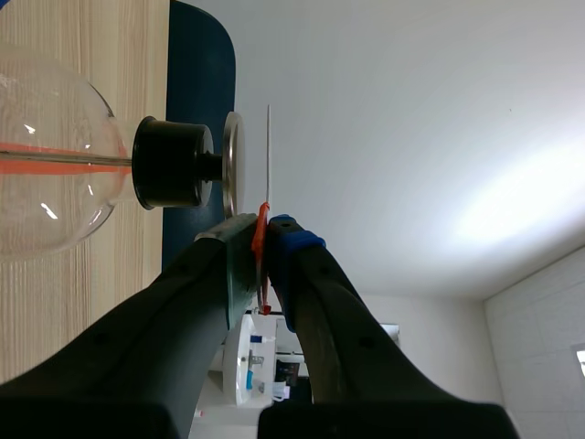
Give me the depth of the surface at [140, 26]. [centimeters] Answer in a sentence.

The distance between the lens and the surface at [140, 26] is 41.4 cm.

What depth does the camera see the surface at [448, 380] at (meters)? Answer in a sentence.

The surface at [448, 380] is at a depth of 2.276 m.

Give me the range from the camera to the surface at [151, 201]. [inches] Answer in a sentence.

The estimated depth of the surface at [151, 201] from the camera is 5.9 in.

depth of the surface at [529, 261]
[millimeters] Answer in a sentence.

The z-distance from the camera to the surface at [529, 261] is 1921 mm.

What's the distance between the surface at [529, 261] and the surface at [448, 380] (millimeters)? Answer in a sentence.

As the crow flies, the surface at [529, 261] to the surface at [448, 380] is 936 mm.

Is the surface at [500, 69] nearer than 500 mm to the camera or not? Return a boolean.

False

